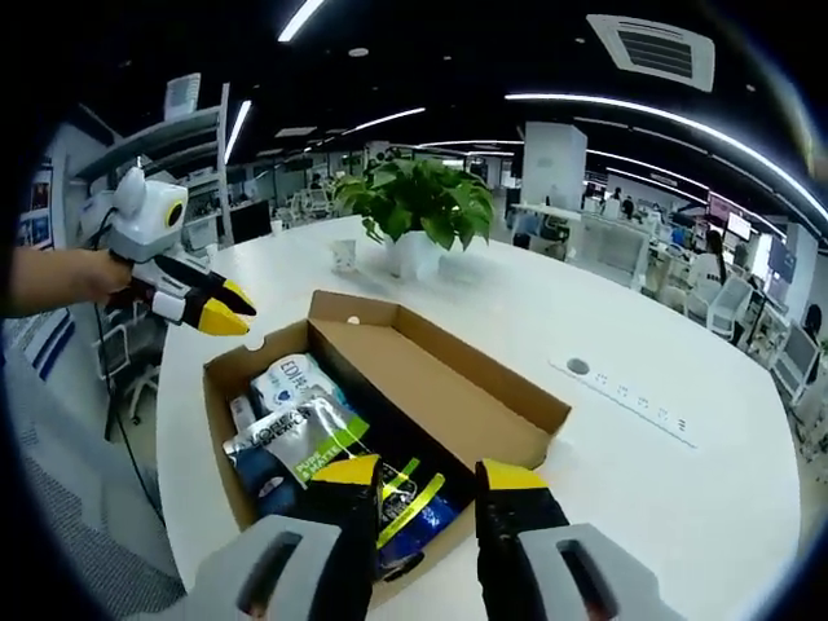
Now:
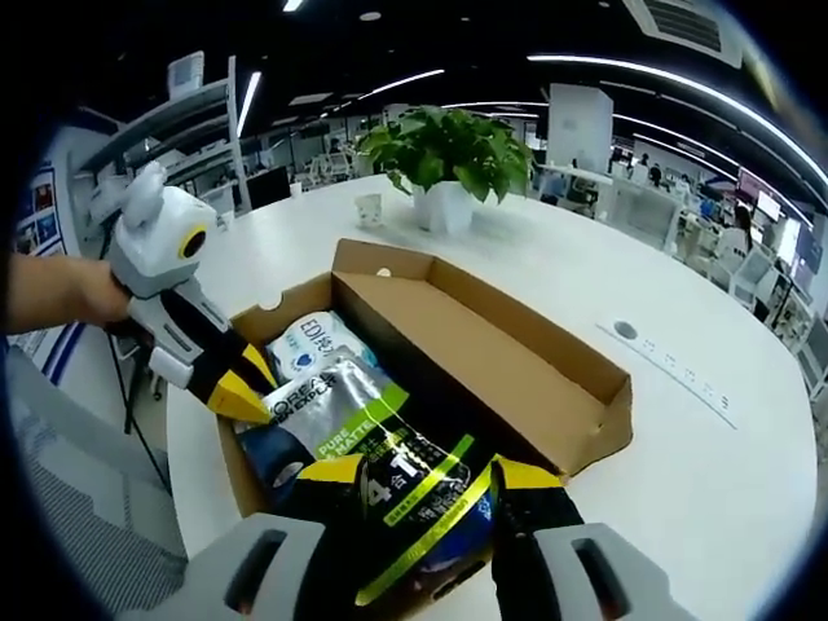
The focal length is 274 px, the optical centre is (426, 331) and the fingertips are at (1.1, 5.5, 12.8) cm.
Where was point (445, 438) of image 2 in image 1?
[396, 461]
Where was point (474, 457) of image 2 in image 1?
[419, 475]
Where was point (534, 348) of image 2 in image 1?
[484, 387]
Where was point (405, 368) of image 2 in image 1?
[366, 403]
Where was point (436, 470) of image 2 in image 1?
[389, 485]
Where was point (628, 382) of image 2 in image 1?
[570, 413]
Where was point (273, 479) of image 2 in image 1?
[258, 490]
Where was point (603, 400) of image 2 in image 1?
[547, 429]
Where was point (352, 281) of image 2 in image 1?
[325, 328]
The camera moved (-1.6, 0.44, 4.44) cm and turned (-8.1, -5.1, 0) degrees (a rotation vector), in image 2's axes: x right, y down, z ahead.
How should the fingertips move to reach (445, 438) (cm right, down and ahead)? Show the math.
In image 1: (396, 461)
Lens distortion: too large to triangulate
Depth ≈ 15.6 cm
Right of the camera ≈ 1.1 cm
Down from the camera ≈ 6.5 cm
Offset = (right, down, depth) − fingertips = (1.1, 6.5, 15.6) − (1.1, 5.5, 12.8) = (0.0, 1.0, 2.8) cm
Between the fingers? no
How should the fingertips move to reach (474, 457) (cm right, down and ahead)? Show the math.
In image 1: (419, 475)
Lens distortion: too large to triangulate
Depth ≈ 14.5 cm
Right of the camera ≈ 2.8 cm
Down from the camera ≈ 7.3 cm
Offset = (right, down, depth) − fingertips = (2.8, 7.3, 14.5) − (1.1, 5.5, 12.8) = (1.7, 1.8, 1.7) cm
Between the fingers? no
